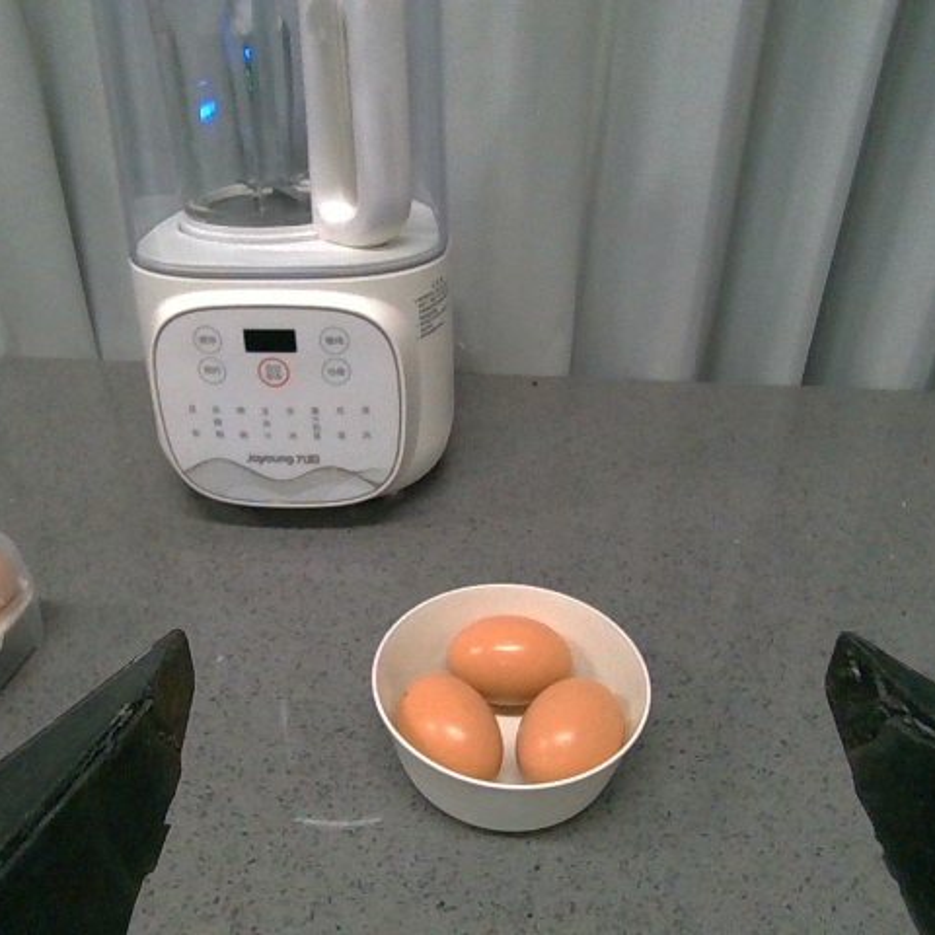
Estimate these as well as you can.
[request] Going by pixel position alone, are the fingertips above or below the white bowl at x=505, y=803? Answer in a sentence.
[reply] In the frame, the fingertips are above the white bowl at x=505, y=803.
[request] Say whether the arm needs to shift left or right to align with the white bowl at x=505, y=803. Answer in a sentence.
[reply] The answer is right.
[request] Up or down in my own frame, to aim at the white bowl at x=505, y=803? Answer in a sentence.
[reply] The answer is down.
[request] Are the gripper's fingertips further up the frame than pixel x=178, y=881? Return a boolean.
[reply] True.
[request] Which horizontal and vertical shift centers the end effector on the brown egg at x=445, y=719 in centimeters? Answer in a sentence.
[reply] Correction is 0.3 cm to the left and 17.7 cm down.
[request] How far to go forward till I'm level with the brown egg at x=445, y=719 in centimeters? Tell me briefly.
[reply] About 15.1 cm, forward only.
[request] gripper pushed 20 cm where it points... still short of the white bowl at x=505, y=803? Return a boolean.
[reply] false
